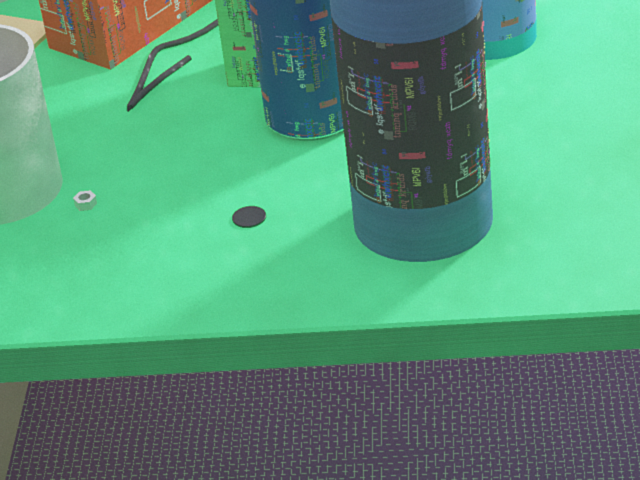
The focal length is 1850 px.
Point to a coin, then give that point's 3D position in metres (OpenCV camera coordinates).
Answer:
[249, 216], at (-0.045, -0.015, 1.186)

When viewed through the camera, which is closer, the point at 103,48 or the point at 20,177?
the point at 20,177

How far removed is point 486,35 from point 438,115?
24.7 centimetres

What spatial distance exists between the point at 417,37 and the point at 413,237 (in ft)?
0.458

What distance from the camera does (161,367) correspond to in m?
1.112

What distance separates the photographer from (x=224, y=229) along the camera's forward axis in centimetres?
118.1

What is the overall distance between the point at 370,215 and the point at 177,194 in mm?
154

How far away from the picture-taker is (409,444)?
1.992m

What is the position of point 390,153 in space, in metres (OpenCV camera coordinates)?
(0.041, -0.051, 1.089)

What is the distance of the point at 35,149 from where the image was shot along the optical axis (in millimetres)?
1196

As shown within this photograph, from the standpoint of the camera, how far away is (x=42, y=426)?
2074 mm

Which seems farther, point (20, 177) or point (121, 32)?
point (121, 32)

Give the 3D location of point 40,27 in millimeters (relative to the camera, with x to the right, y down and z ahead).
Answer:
(-213, -162, 1409)

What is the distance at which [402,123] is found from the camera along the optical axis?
107.4 cm

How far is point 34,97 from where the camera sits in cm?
118.4

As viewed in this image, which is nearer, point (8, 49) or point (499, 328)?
point (499, 328)

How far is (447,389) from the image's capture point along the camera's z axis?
6.750ft

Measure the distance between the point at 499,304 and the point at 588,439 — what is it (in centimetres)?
91.3
